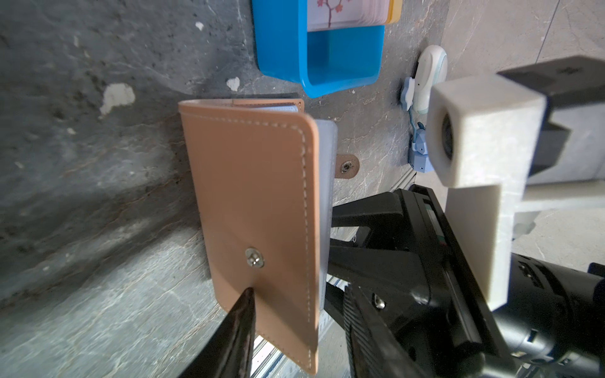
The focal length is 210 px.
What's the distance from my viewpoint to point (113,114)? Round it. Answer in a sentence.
Point (113,114) sits 8 cm from the camera.

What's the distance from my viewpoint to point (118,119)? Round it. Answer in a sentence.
Point (118,119) sits 8 cm from the camera.

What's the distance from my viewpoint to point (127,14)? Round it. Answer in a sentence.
Point (127,14) sits 8 cm from the camera.

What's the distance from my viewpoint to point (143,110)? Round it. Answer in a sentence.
Point (143,110) sits 9 cm from the camera.

